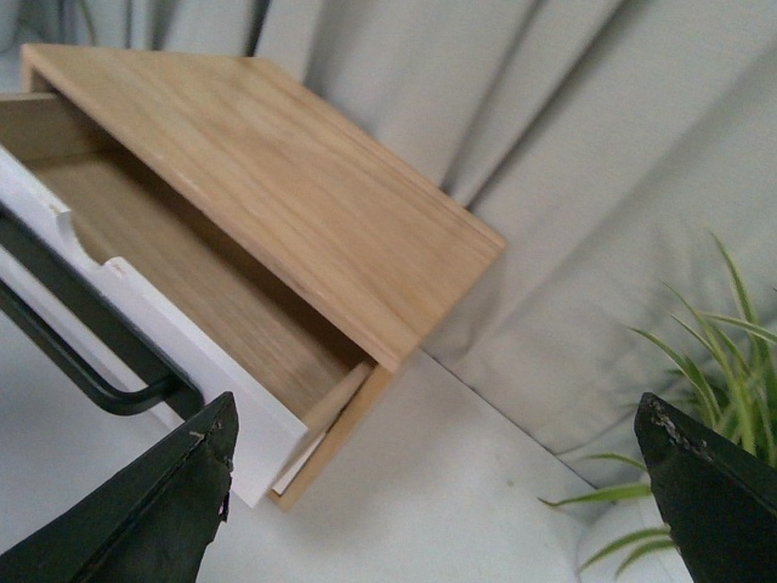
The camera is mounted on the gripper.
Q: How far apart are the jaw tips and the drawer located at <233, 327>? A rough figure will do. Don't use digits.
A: Twenty-eight centimetres.
